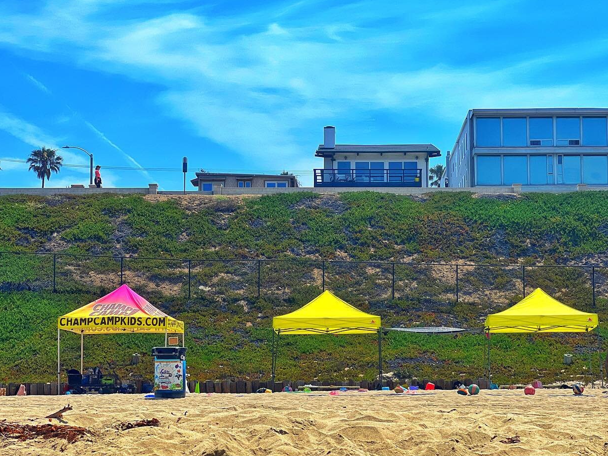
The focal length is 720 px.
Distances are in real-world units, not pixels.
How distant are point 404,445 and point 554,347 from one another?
1833 cm

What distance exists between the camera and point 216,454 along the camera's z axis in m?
8.07

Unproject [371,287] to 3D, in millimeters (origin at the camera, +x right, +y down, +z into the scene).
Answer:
(3001, 2649, 31919)

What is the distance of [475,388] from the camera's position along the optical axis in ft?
56.3

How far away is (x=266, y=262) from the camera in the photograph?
33.5 m

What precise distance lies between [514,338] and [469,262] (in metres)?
9.27

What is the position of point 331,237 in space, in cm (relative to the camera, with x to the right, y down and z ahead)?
(145, 48, 3803)

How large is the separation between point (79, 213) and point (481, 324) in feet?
77.1

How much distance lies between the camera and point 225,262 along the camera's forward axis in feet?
113

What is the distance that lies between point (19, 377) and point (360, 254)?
1843 cm

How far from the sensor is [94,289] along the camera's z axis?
30.5 m

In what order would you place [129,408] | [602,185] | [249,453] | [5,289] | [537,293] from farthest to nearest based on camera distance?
[602,185] → [5,289] → [537,293] → [129,408] → [249,453]

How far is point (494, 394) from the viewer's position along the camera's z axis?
1716 cm

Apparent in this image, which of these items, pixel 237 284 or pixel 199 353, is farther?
pixel 237 284

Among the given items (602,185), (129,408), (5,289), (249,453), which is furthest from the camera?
(602,185)

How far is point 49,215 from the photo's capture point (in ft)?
132

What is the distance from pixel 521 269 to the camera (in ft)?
111

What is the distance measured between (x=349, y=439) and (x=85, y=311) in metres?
12.2

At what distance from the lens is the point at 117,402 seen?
14519 mm

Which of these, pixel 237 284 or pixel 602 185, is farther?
pixel 602 185

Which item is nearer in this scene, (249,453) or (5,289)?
(249,453)

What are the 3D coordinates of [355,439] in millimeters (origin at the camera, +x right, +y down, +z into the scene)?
(619, 2549, 8652)

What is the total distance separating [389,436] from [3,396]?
12.6 meters
